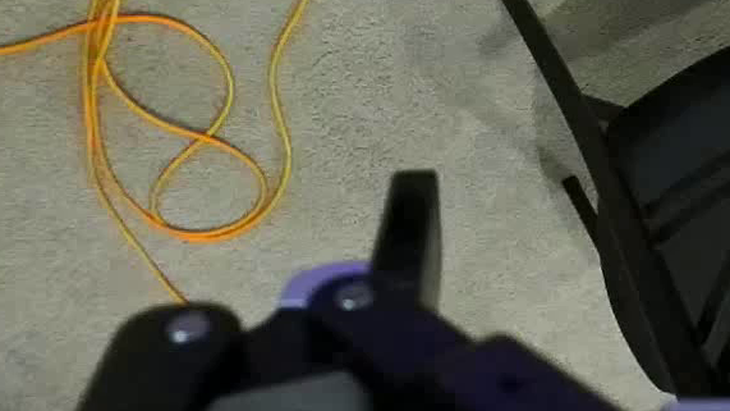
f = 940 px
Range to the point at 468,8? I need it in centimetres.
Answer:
Around 131.9 centimetres.
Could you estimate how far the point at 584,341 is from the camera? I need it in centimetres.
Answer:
That's 173.9 centimetres.
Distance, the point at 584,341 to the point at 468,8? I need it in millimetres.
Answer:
Just about 730 millimetres.
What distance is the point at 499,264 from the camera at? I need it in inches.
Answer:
Around 63.1 inches.
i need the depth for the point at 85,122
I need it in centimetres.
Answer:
About 135.8 centimetres from the camera.
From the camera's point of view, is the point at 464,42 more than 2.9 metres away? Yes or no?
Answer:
No.
